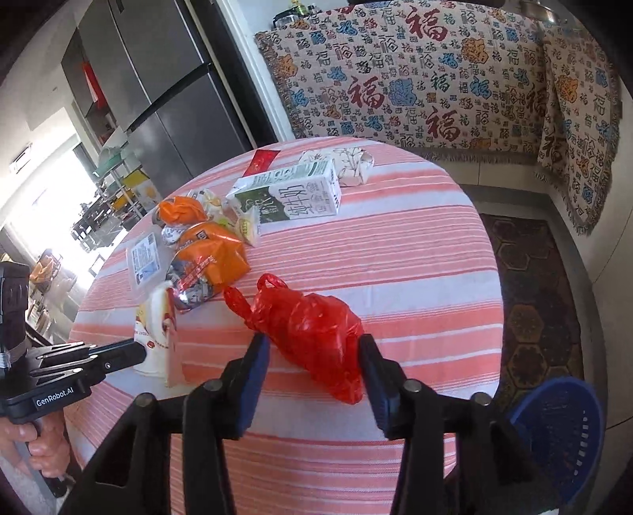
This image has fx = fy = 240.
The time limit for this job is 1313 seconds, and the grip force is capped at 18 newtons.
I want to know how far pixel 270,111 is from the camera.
0.641 metres
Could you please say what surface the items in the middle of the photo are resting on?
A table with a pink-and-white striped cover
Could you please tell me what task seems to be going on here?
Picking up a red plastic bag
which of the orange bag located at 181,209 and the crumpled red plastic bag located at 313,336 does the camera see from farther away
The orange bag
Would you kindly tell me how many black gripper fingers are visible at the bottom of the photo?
There are two black gripper fingers.
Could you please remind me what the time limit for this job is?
1313 seconds
